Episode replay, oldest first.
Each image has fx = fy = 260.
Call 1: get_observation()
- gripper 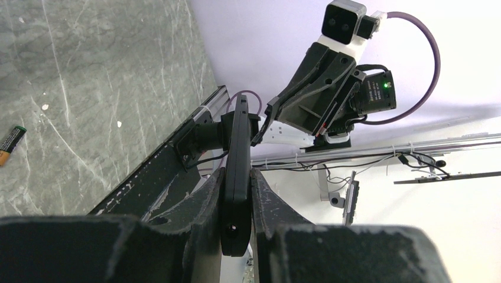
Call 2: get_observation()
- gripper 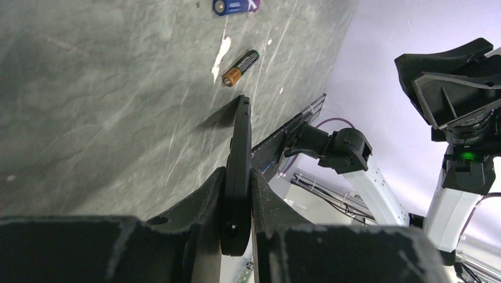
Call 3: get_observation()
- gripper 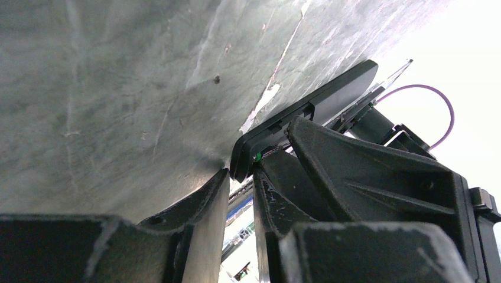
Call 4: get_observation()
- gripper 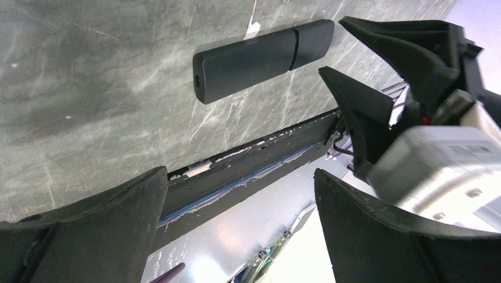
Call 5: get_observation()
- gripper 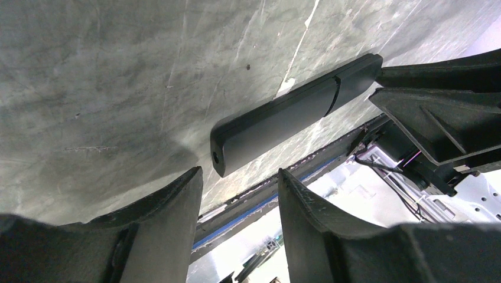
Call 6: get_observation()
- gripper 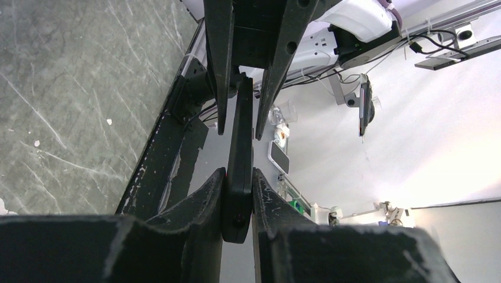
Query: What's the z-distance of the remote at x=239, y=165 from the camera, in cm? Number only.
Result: 12.4
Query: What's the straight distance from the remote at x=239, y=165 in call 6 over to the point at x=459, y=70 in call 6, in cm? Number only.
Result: 128.5
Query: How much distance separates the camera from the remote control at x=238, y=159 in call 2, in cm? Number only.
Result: 12.8
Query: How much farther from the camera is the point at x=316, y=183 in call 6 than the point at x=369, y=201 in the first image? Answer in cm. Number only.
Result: 72.8
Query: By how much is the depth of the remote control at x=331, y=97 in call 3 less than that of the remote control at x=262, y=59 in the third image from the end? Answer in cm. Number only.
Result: 3.1
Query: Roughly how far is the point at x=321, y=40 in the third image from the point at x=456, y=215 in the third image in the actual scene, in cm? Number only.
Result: 9.6
